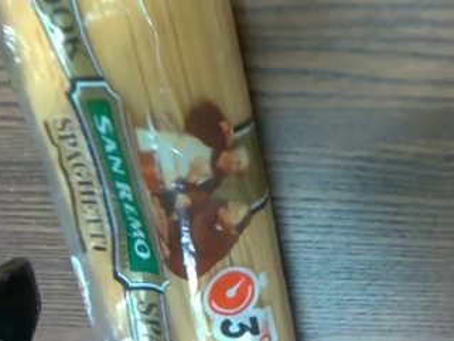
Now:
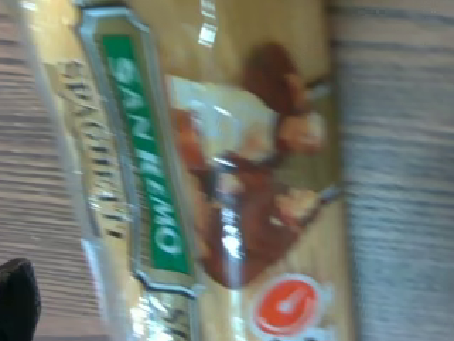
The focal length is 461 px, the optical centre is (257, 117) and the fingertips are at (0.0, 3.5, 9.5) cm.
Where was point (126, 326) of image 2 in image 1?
[112, 322]
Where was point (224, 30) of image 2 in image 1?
[172, 94]
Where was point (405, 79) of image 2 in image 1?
[312, 118]
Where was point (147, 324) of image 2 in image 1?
[129, 318]
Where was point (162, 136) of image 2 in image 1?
[132, 170]
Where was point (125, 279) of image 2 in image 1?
[109, 283]
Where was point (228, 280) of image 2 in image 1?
[186, 274]
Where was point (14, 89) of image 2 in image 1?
[10, 140]
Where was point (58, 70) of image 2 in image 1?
[54, 125]
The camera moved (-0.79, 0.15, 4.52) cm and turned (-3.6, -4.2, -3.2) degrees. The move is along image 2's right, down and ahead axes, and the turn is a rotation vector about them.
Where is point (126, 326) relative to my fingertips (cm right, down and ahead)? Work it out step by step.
Match in image 1: (112, 322)
Lens distortion: small
Without the rotation = (112, 322) rotated by (3.6, 4.2, 3.2) degrees = (142, 277)
Shift in y = 277 − 326 = -49 px
Pixels from centre = 277 − 117 = 160 px
Depth = (focal length × move down − pixels from centre × move ahead) ÷ shift = (461 × 0.15 − 160 × 4.52) ÷ (-49) = (69.15 − 723.2) ÷ (-49) = -654.05 ÷ (-49) = 13.3 cm
Right of the camera = (x − centre x) × depth ÷ focal length = (126 − 257) × 13.3 ÷ 461 = -3.8 cm
Down from the camera = (y − centre y) × depth ÷ focal length = (326 − 117) × 13.3 ÷ 461 = 6.0 cm
Offset = (right, down, depth) − fingertips = (-3.8, 6.0, 13.3) − (0.0, 3.5, 9.5) = (-3.8, 2.5, 3.8) cm
Between the fingers? no
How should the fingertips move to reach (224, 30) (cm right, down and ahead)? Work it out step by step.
Match in image 1: (172, 94)
Lens distortion: small
Without the rotation = (172, 94) rotated by (3.6, 4.2, 3.2) degrees = (208, 61)
Shift in y = 61 − 30 = 31 px
Pixels from centre = 61 − 117 = -56 px
Depth = (focal length × move down − pixels from centre × move ahead) ÷ shift = (461 × 0.15 − (-56) × 4.52) ÷ 31 = (69.15 − (-253.12)) ÷ 31 = 322.27 ÷ 31 = 10.4 cm
Right of the camera = (x − centre x) × depth ÷ focal length = (224 − 257) × 10.4 ÷ 461 = -0.7 cm
Down from the camera = (y − centre y) × depth ÷ focal length = (30 − 117) × 10.4 ÷ 461 = -2.0 cm
Offset = (right, down, depth) − fingertips = (-0.7, -2.0, 10.4) − (0.0, 3.5, 9.5) = (-0.7, -5.5, 0.9) cm
Between the fingers? no
